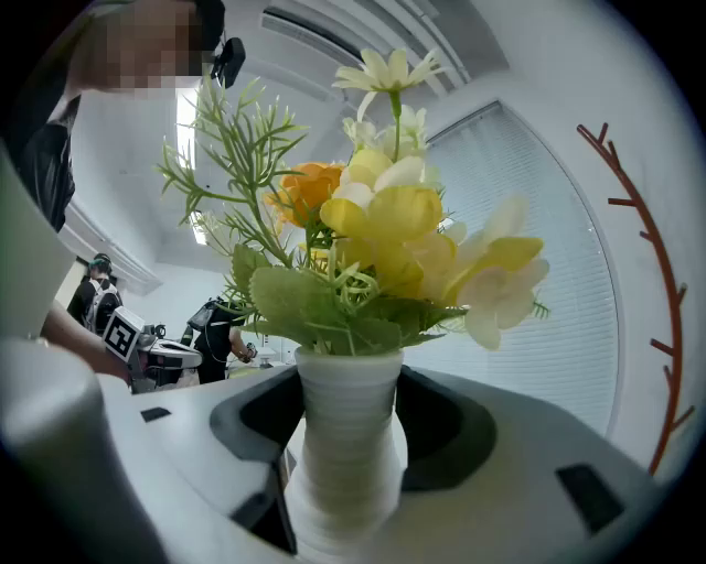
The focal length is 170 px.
Does pixel (470, 369) fall at a range of less than 20 centimetres from the camera? Yes or no?
No.
Depth to pixel (199, 251), please. I need it in cm. Leave out the unit.
232.2
What is the distance between pixel (464, 350) and pixel (199, 251), measured point to point in cm? Leave out the unit.
375.4
How far does the camera sit from pixel (483, 190) in cm? Leave out the unit.
59.2
What's the length of the vector from pixel (453, 349) to pixel (483, 190) in cm? Leave out the unit.
73.4
the depth at pixel (464, 350) in cm? Leave out the unit.
59.1
Checking: how far is pixel (494, 175) from my camera right now in cm? Leave out the unit.
54.8
how far apart pixel (494, 175) and pixel (453, 361)
I need it in cm. Leave out the unit.
86.1
